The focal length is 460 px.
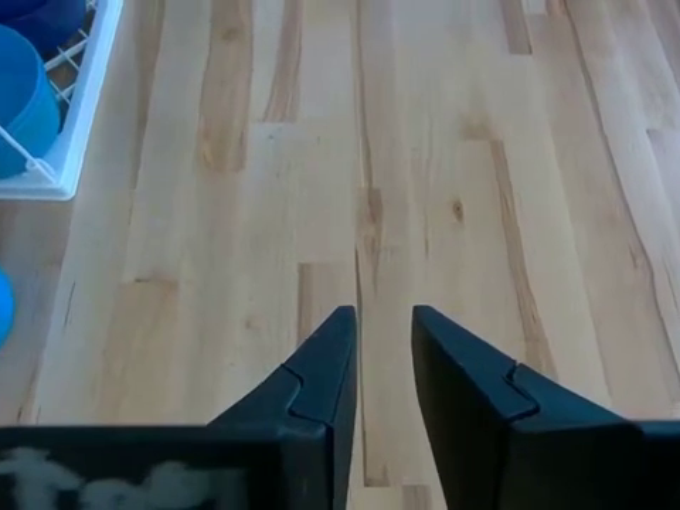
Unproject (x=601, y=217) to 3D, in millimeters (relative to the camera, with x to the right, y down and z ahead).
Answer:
(213, -31, 368)

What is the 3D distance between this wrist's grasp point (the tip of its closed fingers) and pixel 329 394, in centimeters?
4.6

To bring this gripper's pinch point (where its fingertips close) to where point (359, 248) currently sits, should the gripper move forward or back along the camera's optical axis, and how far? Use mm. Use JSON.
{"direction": "forward", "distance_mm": 247}

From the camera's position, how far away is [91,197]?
367 millimetres

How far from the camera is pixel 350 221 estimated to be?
364 mm

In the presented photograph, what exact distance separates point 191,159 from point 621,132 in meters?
0.372

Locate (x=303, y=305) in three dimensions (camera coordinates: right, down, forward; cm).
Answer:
(-2.6, 3.7, 33.9)

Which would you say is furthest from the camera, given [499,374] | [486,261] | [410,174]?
[410,174]

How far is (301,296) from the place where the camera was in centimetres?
34.1

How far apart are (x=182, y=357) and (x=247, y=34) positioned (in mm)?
299

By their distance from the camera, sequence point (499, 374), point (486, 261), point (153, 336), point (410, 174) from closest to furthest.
point (499, 374) → point (153, 336) → point (486, 261) → point (410, 174)

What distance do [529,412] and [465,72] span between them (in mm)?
416

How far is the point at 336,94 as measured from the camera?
1.339ft

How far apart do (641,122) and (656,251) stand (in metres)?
0.126

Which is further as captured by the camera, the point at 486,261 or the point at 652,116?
the point at 652,116

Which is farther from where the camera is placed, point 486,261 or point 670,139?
point 670,139

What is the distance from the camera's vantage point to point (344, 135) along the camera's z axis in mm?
393

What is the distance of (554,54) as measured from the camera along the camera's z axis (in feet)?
1.409

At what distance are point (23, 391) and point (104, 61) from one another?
0.929ft

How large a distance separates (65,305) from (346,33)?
0.335 metres

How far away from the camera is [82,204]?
36.5cm

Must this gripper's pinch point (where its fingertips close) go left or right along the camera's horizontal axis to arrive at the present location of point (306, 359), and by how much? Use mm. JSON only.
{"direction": "left", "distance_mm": 19}

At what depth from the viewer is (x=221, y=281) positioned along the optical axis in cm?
34.4

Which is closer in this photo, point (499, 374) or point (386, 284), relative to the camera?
point (499, 374)

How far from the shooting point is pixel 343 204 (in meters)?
0.369

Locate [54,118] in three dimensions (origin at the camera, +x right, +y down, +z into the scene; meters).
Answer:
(-0.218, -0.104, 0.354)

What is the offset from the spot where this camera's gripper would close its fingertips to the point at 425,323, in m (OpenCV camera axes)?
(0.005, -0.004, -0.014)
